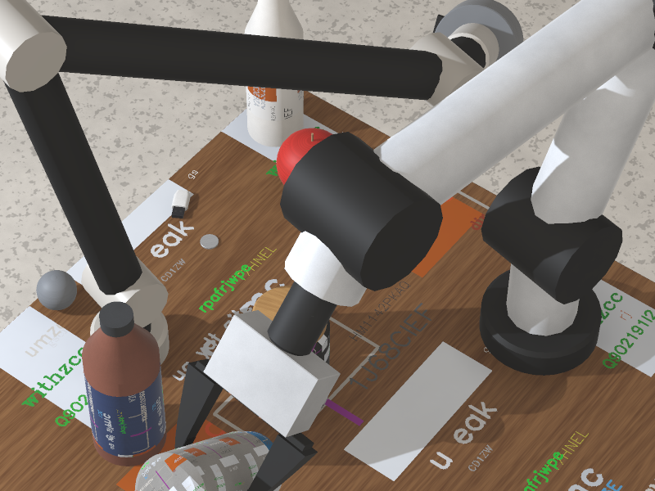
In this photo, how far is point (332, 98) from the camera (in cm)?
319.1

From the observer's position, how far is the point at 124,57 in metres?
1.670

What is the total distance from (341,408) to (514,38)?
0.389 meters

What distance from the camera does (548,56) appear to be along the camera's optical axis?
1.708 meters

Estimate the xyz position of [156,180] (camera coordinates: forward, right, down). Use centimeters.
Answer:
(307.8, -25.4, -9.7)

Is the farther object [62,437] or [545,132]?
[545,132]

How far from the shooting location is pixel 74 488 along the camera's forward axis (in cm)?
191.4

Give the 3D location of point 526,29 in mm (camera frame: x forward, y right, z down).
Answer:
(3293, 316, -343)

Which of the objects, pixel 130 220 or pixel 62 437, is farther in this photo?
pixel 130 220

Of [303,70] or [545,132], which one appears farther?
[545,132]

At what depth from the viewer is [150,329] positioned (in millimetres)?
1987

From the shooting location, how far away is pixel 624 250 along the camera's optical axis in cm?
299.6

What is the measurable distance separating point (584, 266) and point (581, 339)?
0.371ft

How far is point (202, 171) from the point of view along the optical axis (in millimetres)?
2172

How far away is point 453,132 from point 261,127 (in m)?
0.539

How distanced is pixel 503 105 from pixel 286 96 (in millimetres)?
494

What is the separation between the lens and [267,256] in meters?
2.098
